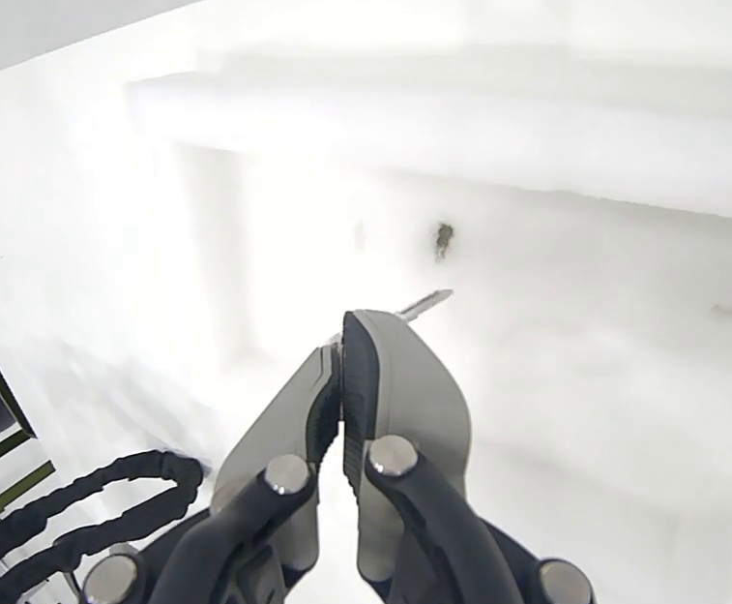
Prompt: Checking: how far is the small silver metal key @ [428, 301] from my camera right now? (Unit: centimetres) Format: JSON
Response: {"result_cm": 18}

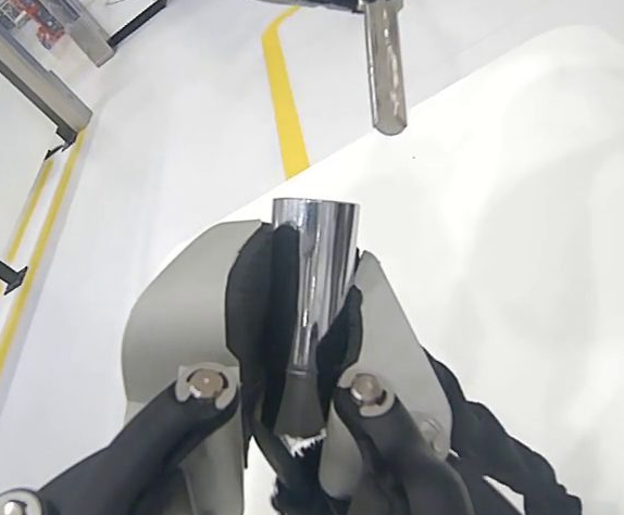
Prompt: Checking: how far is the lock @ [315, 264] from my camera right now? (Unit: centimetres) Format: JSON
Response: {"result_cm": 10}

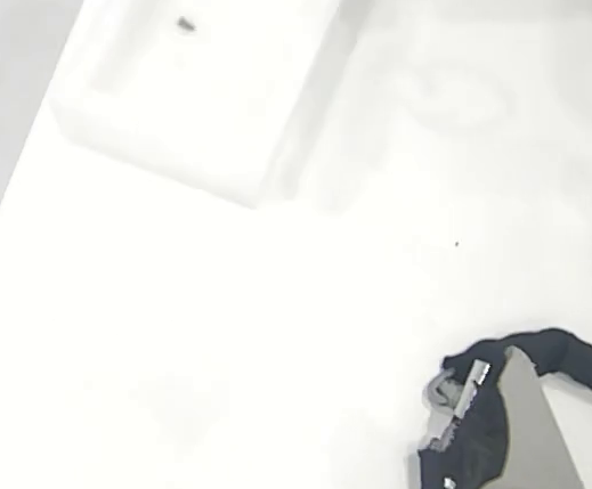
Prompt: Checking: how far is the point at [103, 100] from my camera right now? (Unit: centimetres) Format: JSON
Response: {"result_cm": 37}

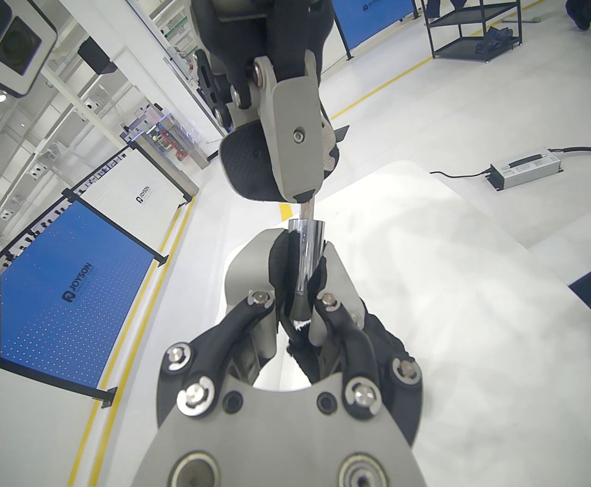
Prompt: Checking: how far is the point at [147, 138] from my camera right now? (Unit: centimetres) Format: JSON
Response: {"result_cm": 333}

